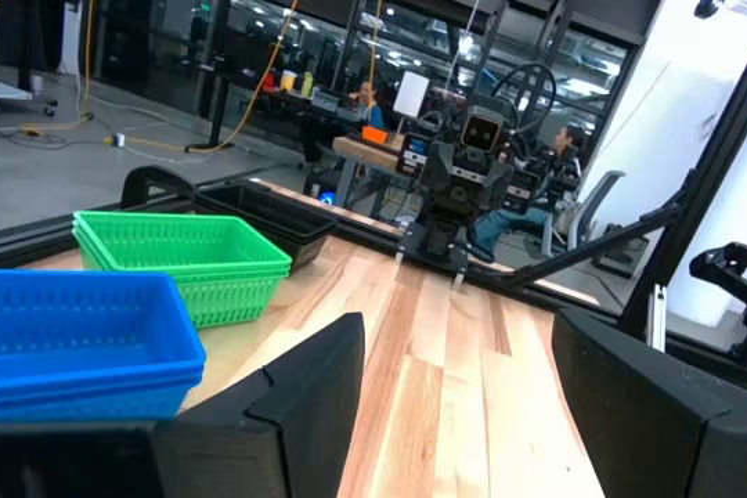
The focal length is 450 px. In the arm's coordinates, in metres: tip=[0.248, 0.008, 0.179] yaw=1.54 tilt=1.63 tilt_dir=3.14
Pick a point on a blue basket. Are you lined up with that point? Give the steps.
Blue basket: pixel (85, 340)
Going straight down, the gripper lands: below the image
Gap right in the image ≈ -0.203 m
Gap up in the image ≈ 0.188 m
Image right, in the arm's axes = (cos(yaw), sin(yaw)) = (cos(1.54), sin(1.54)) = (0.031, 1.000)
Image up, in the arm's axes = (-sin(yaw), cos(yaw)) = (-1.000, 0.031)
Move = gap right × image right + gap up × image up = -0.203 × (0.031, 1.000) + 0.188 × (-1.000, 0.031) = (-0.194, -0.197) m
New position = tip + move = (0.248, 0.008) + (-0.194, -0.197) = (0.054, -0.189) m
Distance to move = √((-0.194)² + (-0.197)²) = 0.276 m
Lined up (within 0.02 m)? 0.276 ≥ 0.02, so no
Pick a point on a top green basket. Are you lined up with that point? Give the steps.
Top green basket: pixel (180, 244)
Going straight down, the gripper lands: below the image
Gap right in the image ≈ -0.217 m
Gap up in the image ≈ 0.338 m
Image right, in the arm's axes = (cos(yaw), sin(yaw)) = (cos(1.54), sin(1.54)) = (0.031, 1.000)
Image up, in the arm's axes = (-sin(yaw), cos(yaw)) = (-1.000, 0.031)
Move = gap right × image right + gap up × image up = -0.217 × (0.031, 1.000) + 0.338 × (-1.000, 0.031) = (-0.345, -0.207) m
New position = tip + move = (0.248, 0.008) + (-0.345, -0.207) = (-0.097, -0.199) m
Distance to move = √((-0.345)² + (-0.207)²) = 0.402 m
Lined up (within 0.02 m)? 0.402 ≥ 0.02, so no
